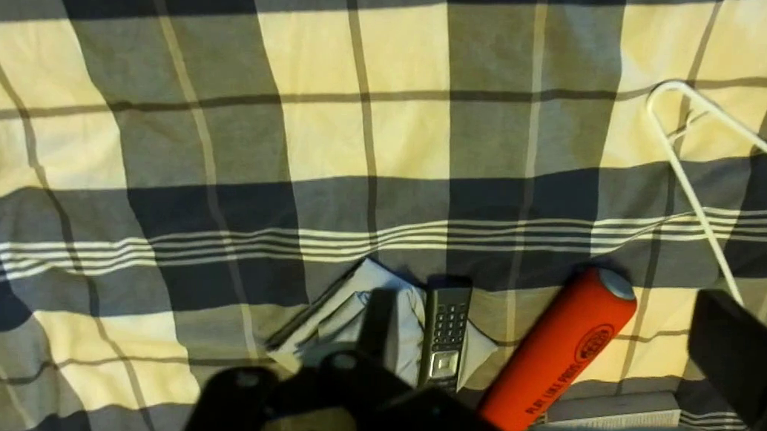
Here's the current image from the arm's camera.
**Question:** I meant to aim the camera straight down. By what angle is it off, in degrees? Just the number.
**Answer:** 28

